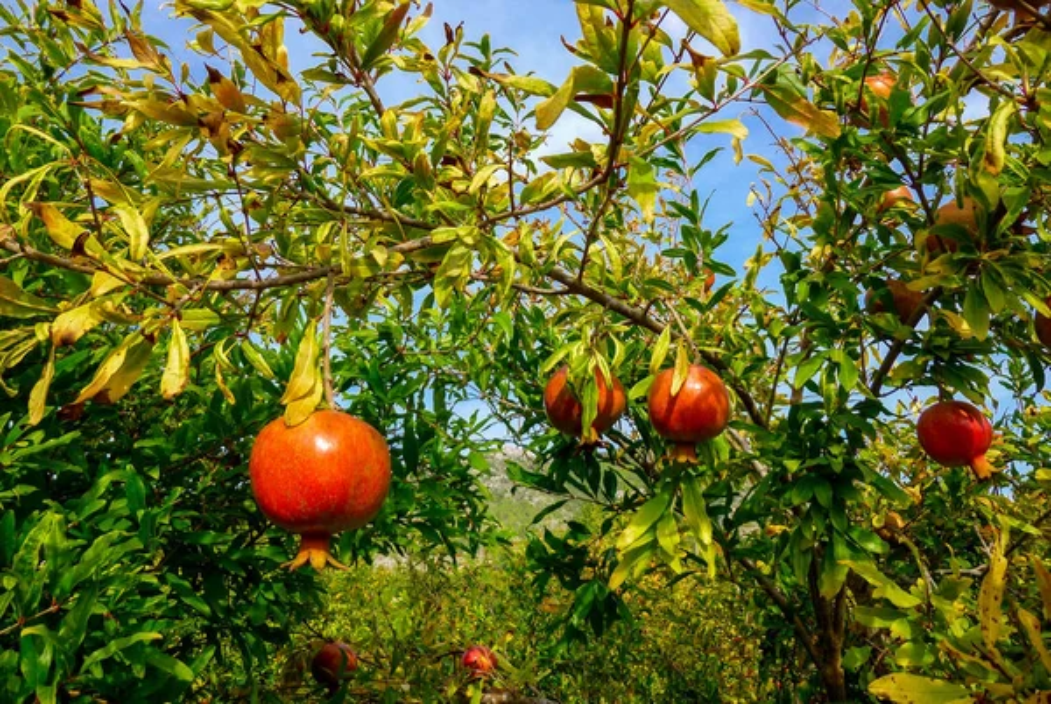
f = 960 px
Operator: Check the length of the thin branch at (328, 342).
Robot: 3.2 inches
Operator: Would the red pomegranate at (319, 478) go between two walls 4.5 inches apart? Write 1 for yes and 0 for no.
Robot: 1
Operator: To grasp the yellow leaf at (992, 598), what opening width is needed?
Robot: 0.6 inches
